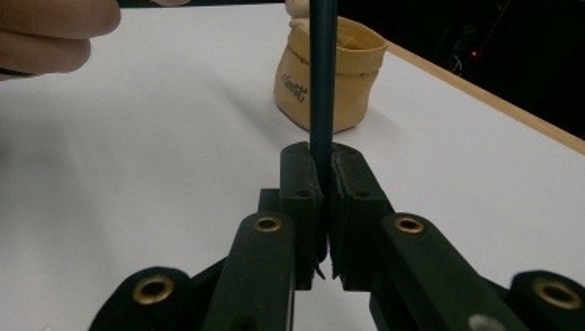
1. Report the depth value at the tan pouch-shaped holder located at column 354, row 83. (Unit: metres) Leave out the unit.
0.257
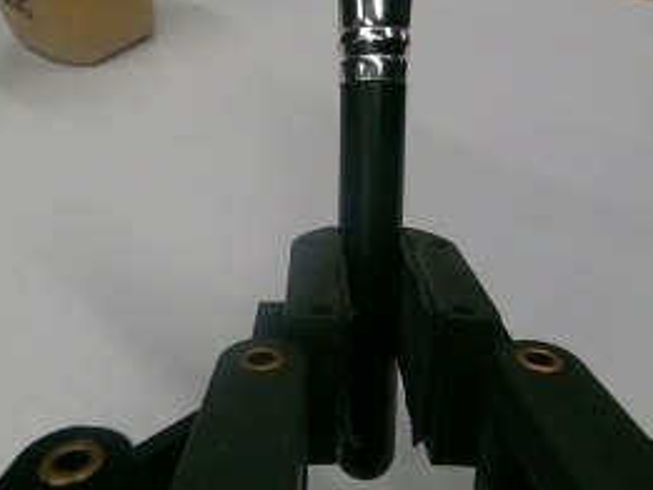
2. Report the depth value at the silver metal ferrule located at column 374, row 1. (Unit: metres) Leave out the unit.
0.081
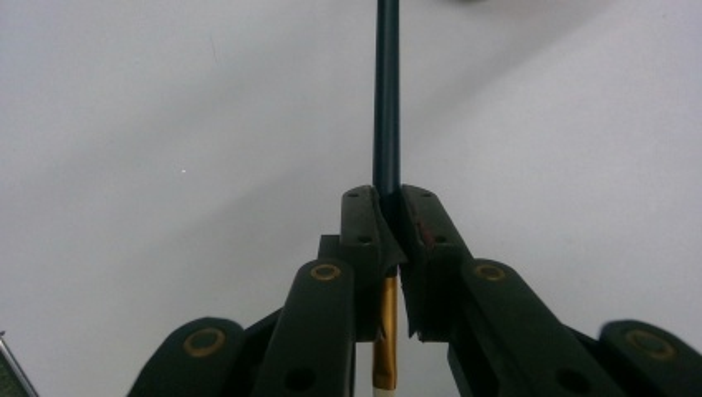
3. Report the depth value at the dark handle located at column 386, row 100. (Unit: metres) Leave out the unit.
0.093
